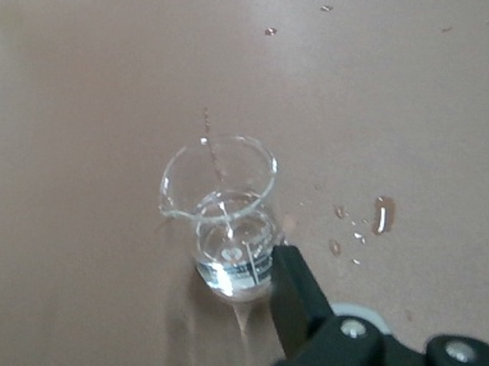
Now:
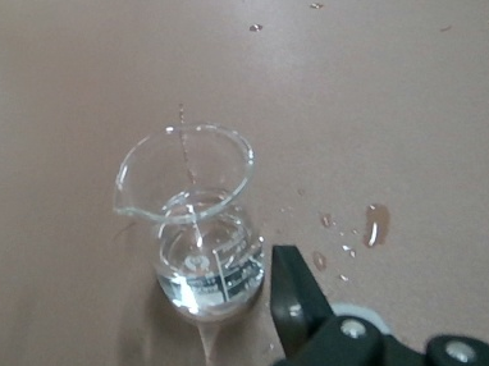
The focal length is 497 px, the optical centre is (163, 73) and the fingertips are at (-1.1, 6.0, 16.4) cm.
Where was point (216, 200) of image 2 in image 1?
[244, 198]
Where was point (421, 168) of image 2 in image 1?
[423, 163]
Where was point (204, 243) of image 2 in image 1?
[234, 235]
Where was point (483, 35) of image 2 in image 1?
[481, 35]
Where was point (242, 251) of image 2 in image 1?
[269, 243]
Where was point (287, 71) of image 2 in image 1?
[301, 73]
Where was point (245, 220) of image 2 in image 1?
[269, 215]
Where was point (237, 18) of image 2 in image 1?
[252, 22]
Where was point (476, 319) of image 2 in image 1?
[469, 293]
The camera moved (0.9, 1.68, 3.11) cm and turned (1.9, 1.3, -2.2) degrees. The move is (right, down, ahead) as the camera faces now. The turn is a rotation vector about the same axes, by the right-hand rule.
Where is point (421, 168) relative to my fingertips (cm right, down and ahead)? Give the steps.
Match in image 1: (423, 163)
Lens distortion: small
Corrected for the turn = (423, 163) rotated by (-1.9, -1.3, 2.2) degrees = (407, 189)
Parallax in y = 189 − 168 = 21 px
Pixels from centre = 189 − 73 = 116 px
Depth = (focal length × move down − pixels from centre × move ahead) / parallax = (497 × 1.68 − 116 × 3.11) / 21 = (834.96 − 360.76) / 21 = 474.2 / 21 = 22.6 cm
Right of the camera ≈ 11.9 cm
Down from the camera ≈ 4.3 cm
Offset = (right, down, depth) − fingertips = (11.9, 4.3, 22.6) − (-1.1, 6.0, 16.4) = (13.0, -1.7, 6.2) cm
Between the fingers? no
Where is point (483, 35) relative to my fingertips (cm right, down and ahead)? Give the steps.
Match in image 1: (481, 35)
Lens distortion: small
Corrected for the turn = (481, 35) rotated by (-1.9, -1.3, 2.2) degrees = (466, 64)
Parallax in y = 64 − 35 = 29 px
Pixels from centre = 64 − 73 = -9 px
Depth = (focal length × move down − pixels from centre × move ahead) / parallax = (497 × 1.68 − (-9) × 3.11) / 29 = (834.96 − (-27.99)) / 29 = 862.95 / 29 = 29.8 cm
Right of the camera ≈ 19.4 cm
Down from the camera ≈ -2.3 cm
Offset = (right, down, depth) − fingertips = (19.4, -2.3, 29.8) − (-1.1, 6.0, 16.4) = (20.5, -8.3, 13.4) cm
Between the fingers? no
